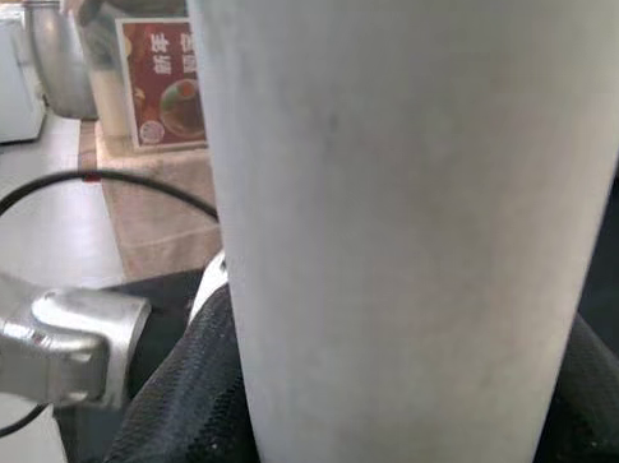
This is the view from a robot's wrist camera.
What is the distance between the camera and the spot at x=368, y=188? About 0.049 metres from the camera.
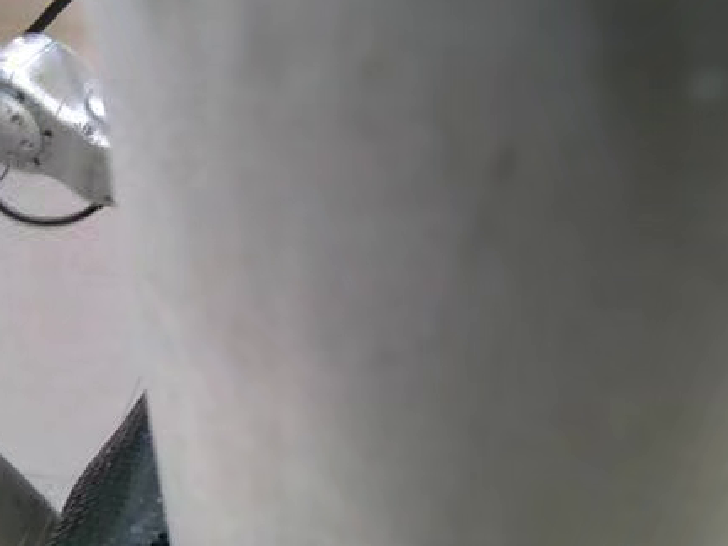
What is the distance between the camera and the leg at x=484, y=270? About 0.044 metres from the camera.
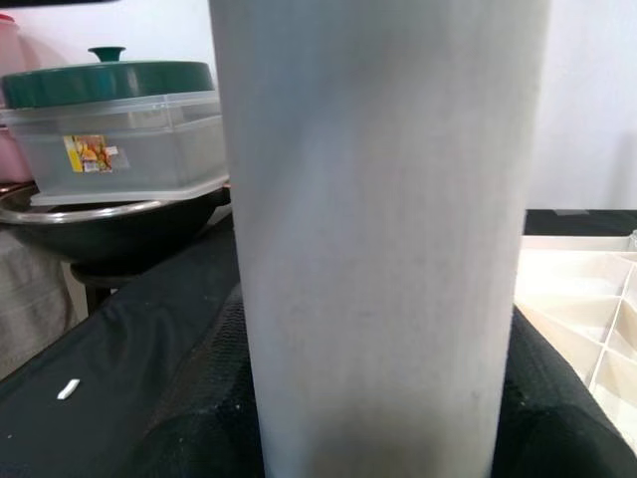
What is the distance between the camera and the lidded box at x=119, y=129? About 0.541 metres from the camera.
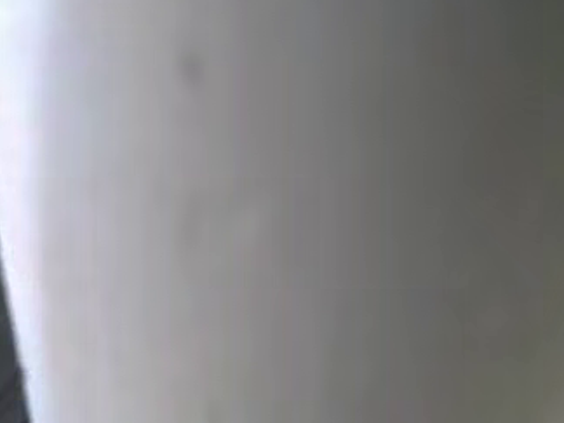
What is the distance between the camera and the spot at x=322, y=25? About 0.042 metres from the camera.
